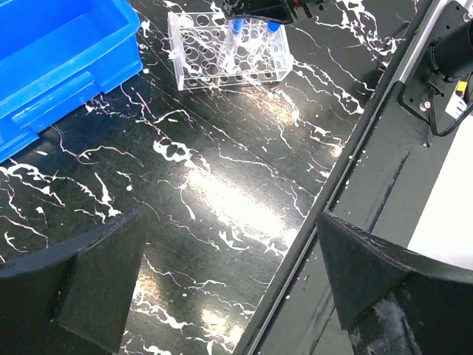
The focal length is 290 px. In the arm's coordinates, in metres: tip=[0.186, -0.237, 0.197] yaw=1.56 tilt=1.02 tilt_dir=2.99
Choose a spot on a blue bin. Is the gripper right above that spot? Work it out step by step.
Blue bin: at (68, 51)
Going straight down, the gripper lands at: (198, 218)
Gap right in the picture ≈ -0.149 m
Gap up in the picture ≈ 0.177 m
Picture right, in the arm's axes = (cos(yaw), sin(yaw)) = (cos(1.56), sin(1.56)) = (0.011, 1.000)
Picture up, in the arm's axes = (-sin(yaw), cos(yaw)) = (-1.000, 0.011)
Move = gap right × picture right + gap up × picture up = -0.149 × (0.011, 1.000) + 0.177 × (-1.000, 0.011) = (-0.179, -0.147) m
New position = tip + move = (0.186, -0.237) + (-0.179, -0.147) = (0.007, -0.384) m
Distance to move = √((-0.179)² + (-0.147)²) = 0.232 m
Lined up (within 0.02 m)? 0.232 ≥ 0.02, so no
